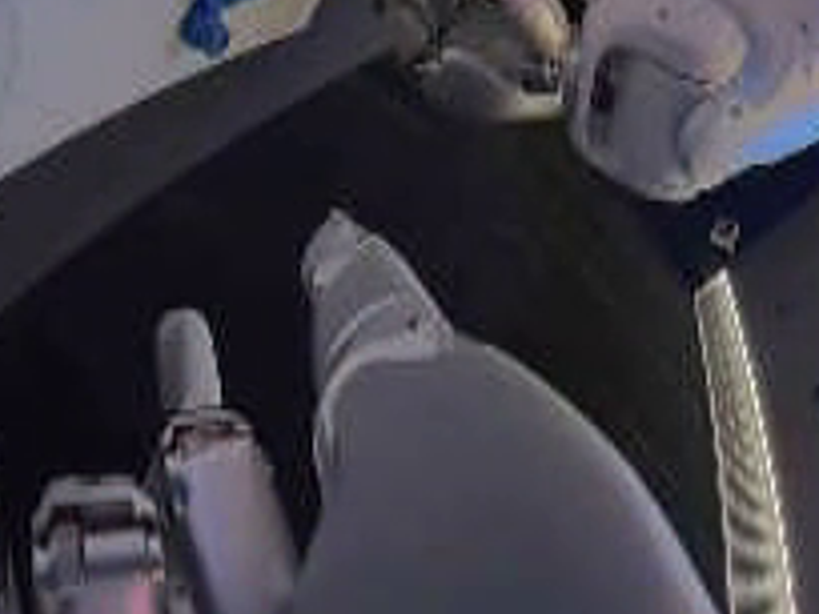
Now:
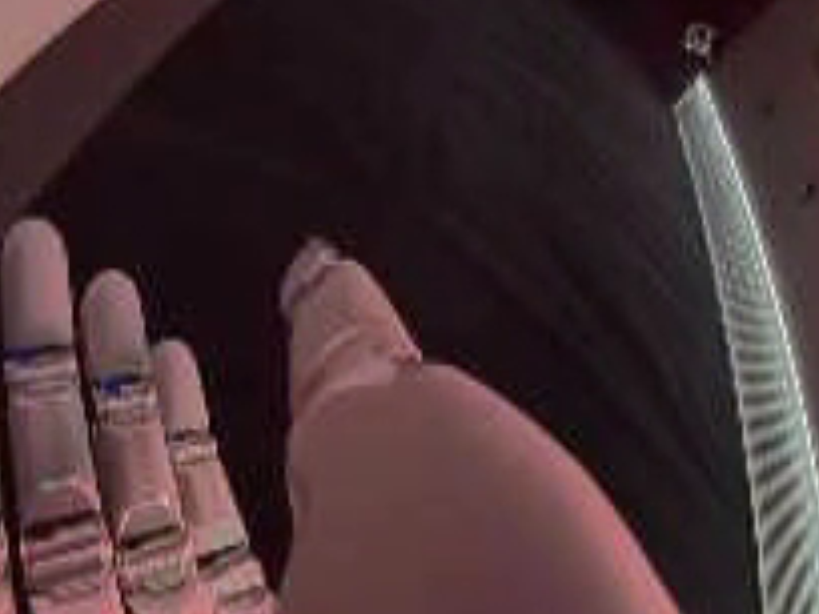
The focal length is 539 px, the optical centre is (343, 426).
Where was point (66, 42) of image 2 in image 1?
[132, 116]
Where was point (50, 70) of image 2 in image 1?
[113, 138]
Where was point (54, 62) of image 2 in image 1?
[118, 132]
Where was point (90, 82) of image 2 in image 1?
[147, 159]
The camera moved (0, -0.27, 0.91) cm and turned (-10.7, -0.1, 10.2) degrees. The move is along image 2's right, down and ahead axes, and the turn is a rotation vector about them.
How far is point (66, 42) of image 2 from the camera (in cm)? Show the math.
In image 1: (132, 116)
Lens distortion: too large to triangulate
Depth by eye ≈ 24.1 cm
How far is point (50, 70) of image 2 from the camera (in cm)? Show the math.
In image 1: (113, 138)
Lens distortion: too large to triangulate
Depth by eye ≈ 24.2 cm
